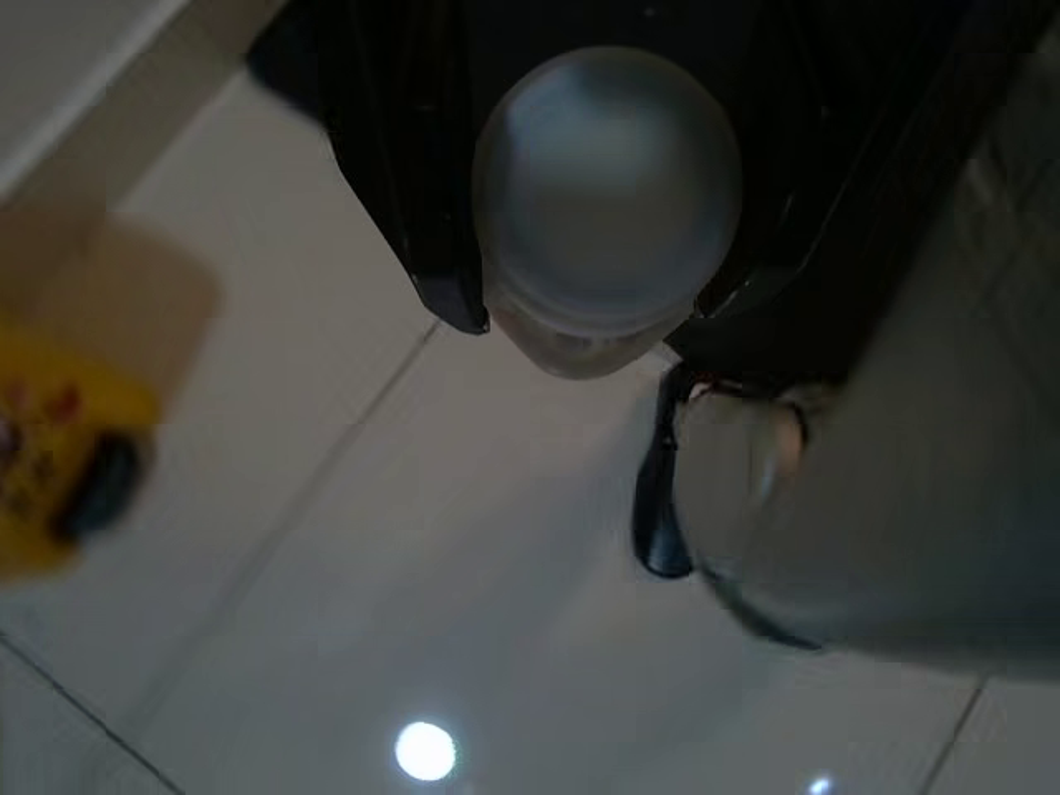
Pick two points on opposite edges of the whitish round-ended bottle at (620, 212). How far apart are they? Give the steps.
Actual size ~ 3.4 cm
Edge pixels: (474, 212), (739, 212)
Size in pixels = 739 - 474 = 265 px
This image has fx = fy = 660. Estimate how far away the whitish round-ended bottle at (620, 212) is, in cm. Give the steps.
Distance = focal length * actual size / size in pixels = 660 * 3.4 / 265 = 8.5 cm
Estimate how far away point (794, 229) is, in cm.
7.7
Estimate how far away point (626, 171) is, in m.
0.08
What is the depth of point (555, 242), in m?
0.08
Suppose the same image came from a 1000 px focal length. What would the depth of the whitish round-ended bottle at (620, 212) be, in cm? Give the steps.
Distance = focal length * actual size / size in pixels = 1000 * 3.4 / 265 = 12.8 cm
